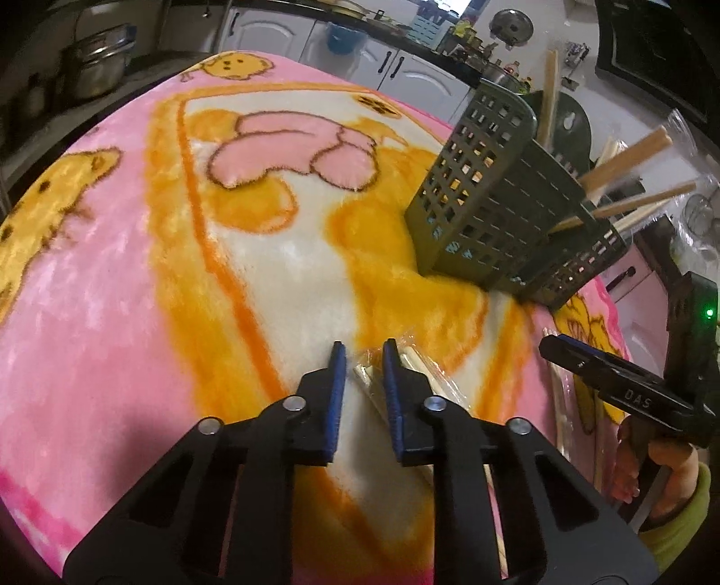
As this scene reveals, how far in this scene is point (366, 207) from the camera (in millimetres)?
191

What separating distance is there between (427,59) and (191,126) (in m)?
1.296

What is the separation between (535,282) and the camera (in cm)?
19.1

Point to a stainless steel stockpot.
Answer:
[94,62]

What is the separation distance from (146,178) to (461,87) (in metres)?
1.448

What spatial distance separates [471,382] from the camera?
0.139m

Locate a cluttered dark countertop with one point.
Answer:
(450, 46)

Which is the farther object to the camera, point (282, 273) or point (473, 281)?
point (473, 281)

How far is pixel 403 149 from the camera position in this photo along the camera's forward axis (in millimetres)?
295

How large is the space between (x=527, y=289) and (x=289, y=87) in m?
0.385

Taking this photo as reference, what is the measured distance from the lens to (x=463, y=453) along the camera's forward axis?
5.4 cm

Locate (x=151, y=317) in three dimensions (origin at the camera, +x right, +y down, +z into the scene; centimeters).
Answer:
(-8.7, 1.3, 9.1)

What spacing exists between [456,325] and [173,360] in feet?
0.489

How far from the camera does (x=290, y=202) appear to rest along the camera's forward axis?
16.2cm

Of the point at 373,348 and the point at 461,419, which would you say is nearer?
the point at 461,419

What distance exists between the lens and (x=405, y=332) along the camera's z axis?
0.140 metres

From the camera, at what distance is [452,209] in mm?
154

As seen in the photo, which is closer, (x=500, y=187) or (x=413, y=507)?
(x=413, y=507)

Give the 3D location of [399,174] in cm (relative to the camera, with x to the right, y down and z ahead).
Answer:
(3.7, -10.5, 24.5)
